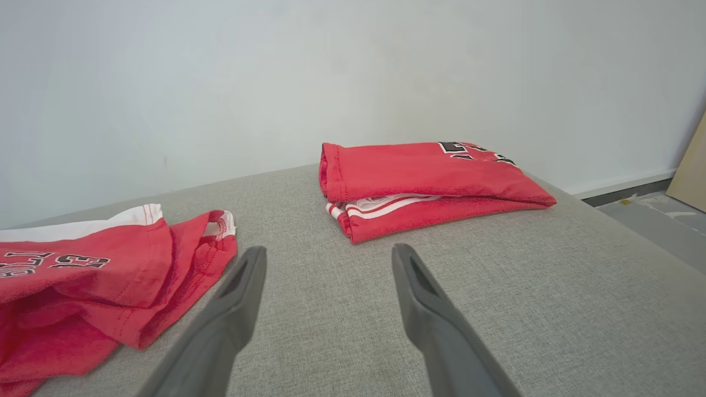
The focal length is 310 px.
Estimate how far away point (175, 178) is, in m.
0.57
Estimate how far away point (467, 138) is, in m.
0.65
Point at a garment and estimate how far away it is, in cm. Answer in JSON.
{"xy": [58, 293], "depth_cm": 19.0}
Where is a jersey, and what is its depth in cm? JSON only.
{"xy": [424, 183], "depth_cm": 28.4}
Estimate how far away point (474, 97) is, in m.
0.61
